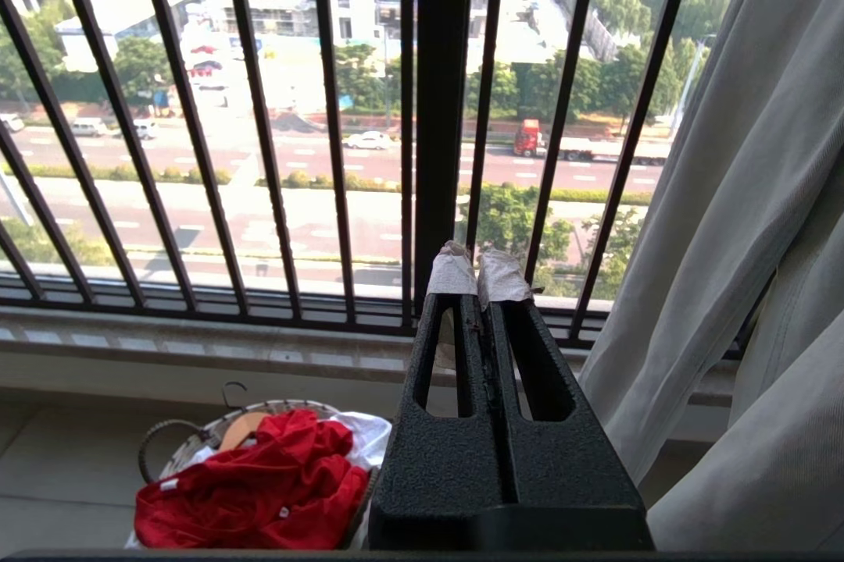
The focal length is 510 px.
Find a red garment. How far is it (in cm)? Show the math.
Position in the image: (292, 473)
Edge pixels: (169, 477), (366, 479)
Size in the image = sqrt((366 - 169)**2 + (479 - 477)**2) = 197 px
Real size ~ 27.6 cm
Distance = focal length * real size / size in the image = 510 * 27.6 / 197 = 71.5 cm
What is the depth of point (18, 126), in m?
1.006
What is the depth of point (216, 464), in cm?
70.6
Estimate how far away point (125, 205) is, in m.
1.118
